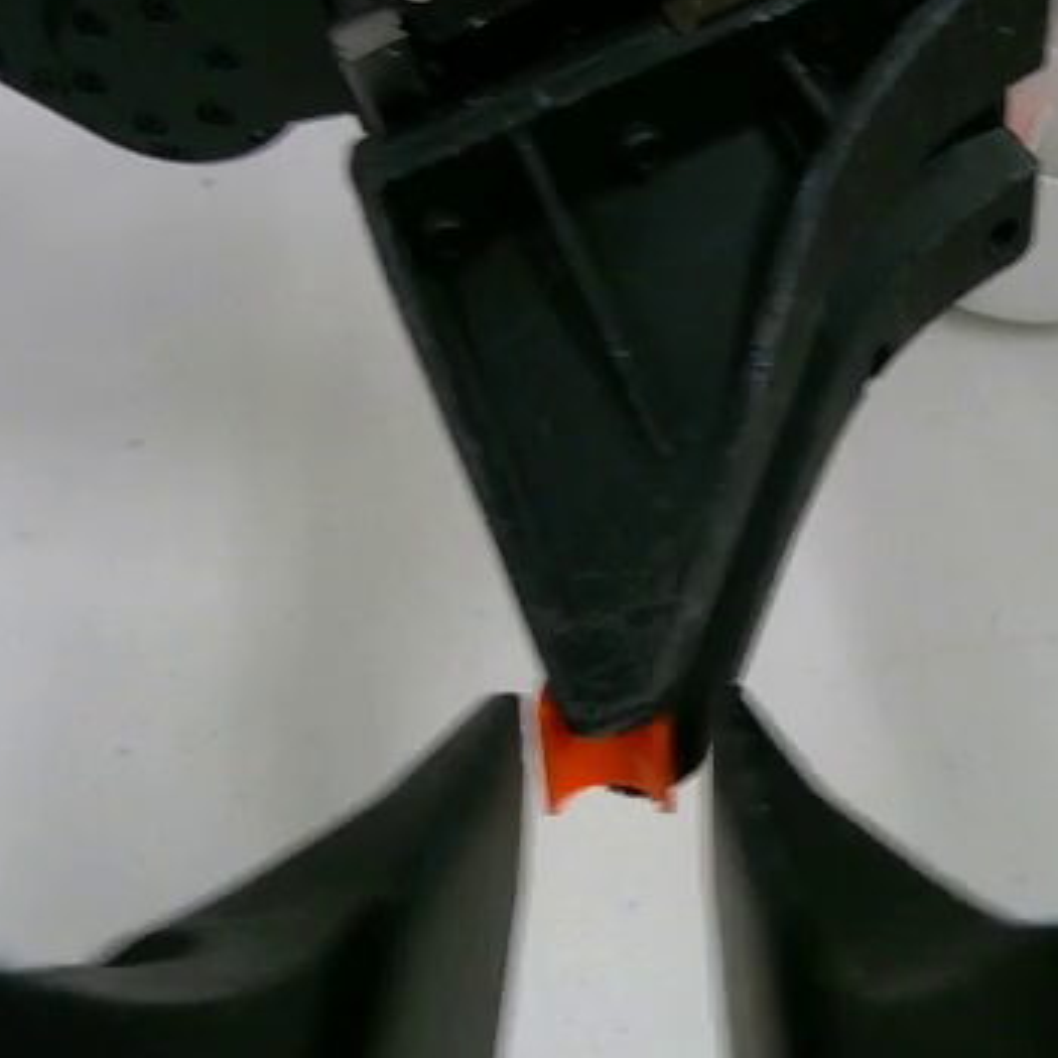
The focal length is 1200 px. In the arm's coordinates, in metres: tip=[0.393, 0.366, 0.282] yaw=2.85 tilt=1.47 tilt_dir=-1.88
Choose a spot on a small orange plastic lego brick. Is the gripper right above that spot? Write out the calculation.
Small orange plastic lego brick: at (630, 760)
Going straight down, the gripper lands at: (617, 719)
Error right in the image: about 0.002 m
Error up in the image: about -0.006 m
Image right, in the arm's axes = (cos(yaw), sin(yaw)) = (cos(2.85), sin(2.85)) = (-0.958, 0.287)
Image up, in the arm's axes = (-sin(yaw), cos(yaw)) = (-0.287, -0.958)
Move = error right * image right + error up * image up = 0.002 * (-0.958, 0.287) + (-0.006) * (-0.287, -0.958) = (0.000, 0.006) m
Goal = tip + move = (0.393, 0.366) + (0.000, 0.006) = (0.393, 0.372) m
Distance to move = sqrt(0.000^2 + 0.006^2) = 0.006 m
Lined up (within 0.02 m)? 0.006 < 0.02, so yes
